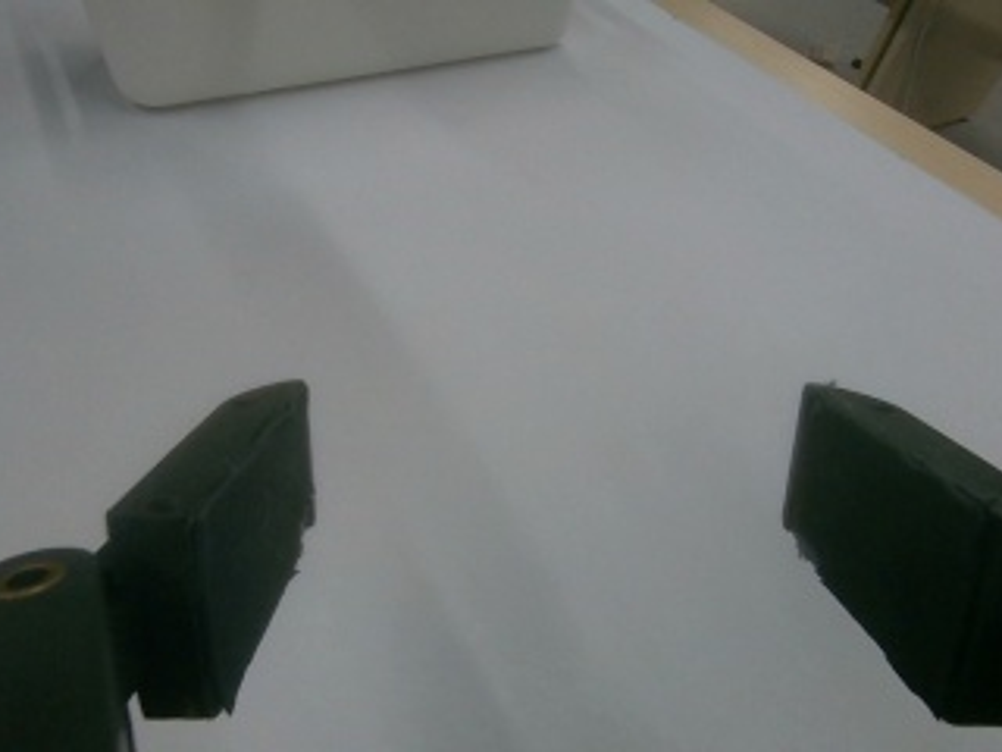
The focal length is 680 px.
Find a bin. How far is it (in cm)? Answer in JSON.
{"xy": [327, 39], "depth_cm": 35.0}
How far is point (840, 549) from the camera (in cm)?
8.7
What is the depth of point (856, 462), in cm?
8.4
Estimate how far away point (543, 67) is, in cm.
41.2
